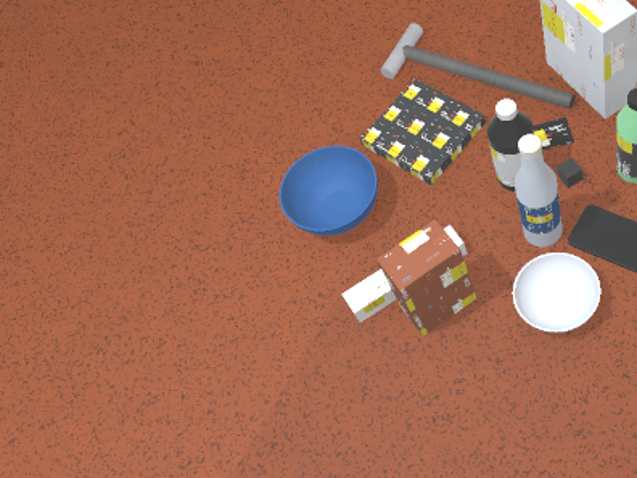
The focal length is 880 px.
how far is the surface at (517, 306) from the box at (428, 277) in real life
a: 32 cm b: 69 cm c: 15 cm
c
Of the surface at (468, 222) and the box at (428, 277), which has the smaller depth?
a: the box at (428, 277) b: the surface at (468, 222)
a
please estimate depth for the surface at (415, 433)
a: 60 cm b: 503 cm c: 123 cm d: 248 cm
c
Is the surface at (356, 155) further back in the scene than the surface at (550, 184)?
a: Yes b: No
a
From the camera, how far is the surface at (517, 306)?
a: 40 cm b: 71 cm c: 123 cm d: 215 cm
c
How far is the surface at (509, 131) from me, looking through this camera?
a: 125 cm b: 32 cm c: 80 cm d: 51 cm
a
